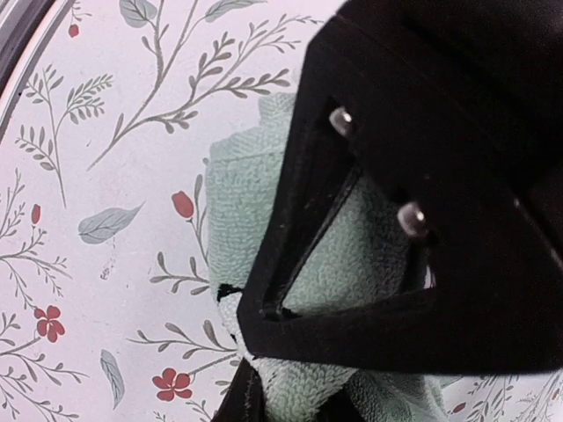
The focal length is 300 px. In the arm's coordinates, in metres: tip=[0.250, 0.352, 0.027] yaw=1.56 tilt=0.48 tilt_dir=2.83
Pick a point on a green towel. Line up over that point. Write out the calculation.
Green towel: at (343, 276)
Spot straight below the gripper: (278, 339)
Offset right in the picture ≈ 0.011 m
Offset up in the picture ≈ 0.035 m
Picture right, in the arm's axes = (cos(yaw), sin(yaw)) = (cos(1.56), sin(1.56)) = (0.011, 1.000)
Picture up, in the arm's axes = (-sin(yaw), cos(yaw)) = (-1.000, 0.011)
Move = offset right × picture right + offset up × picture up = 0.011 × (0.011, 1.000) + 0.035 × (-1.000, 0.011) = (-0.035, 0.011) m
Target = tip + move = (0.250, 0.352) + (-0.035, 0.011) = (0.215, 0.363) m
Length of the move = √((-0.035)² + 0.011²) = 0.037 m
Lined up to begin with (within 0.02 m)? 0.037 ≥ 0.02, so no
